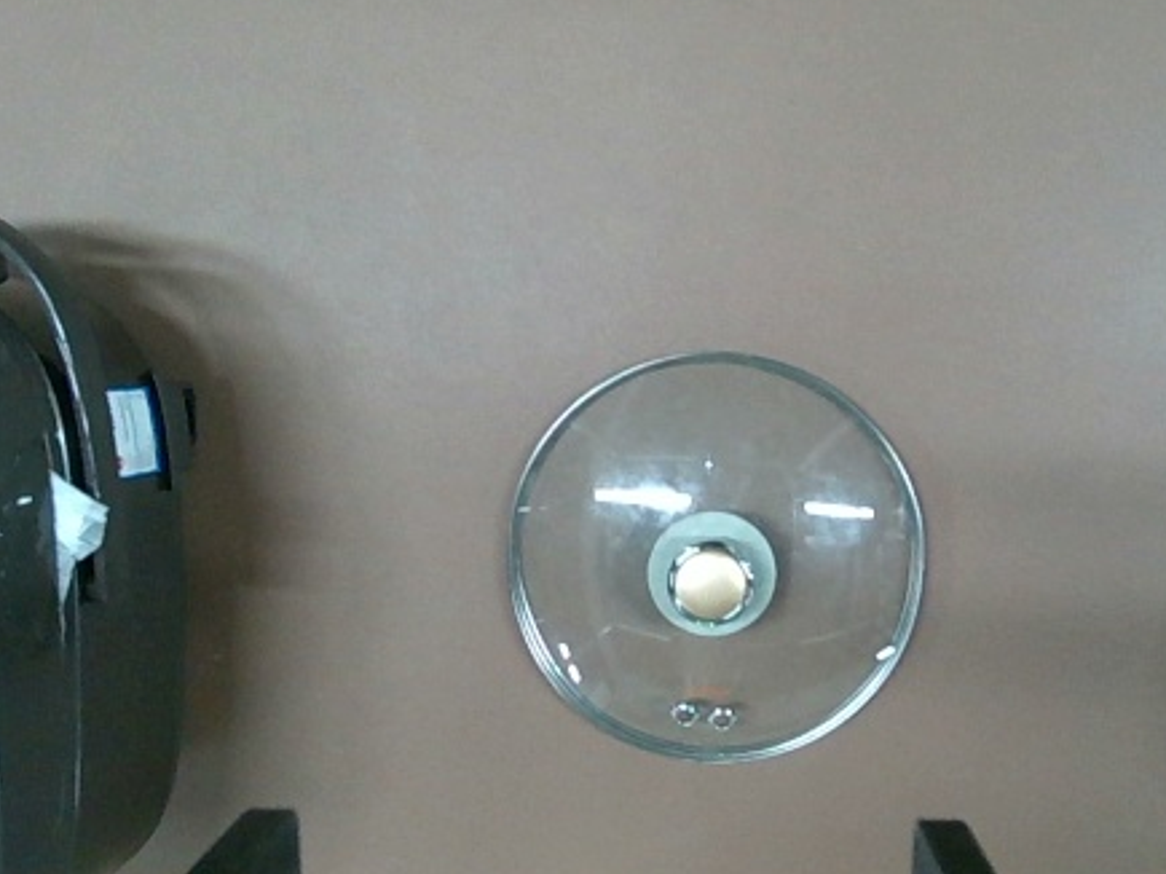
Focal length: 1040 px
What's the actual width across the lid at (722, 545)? Around 24 centimetres.
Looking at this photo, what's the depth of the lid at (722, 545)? Around 59 centimetres.
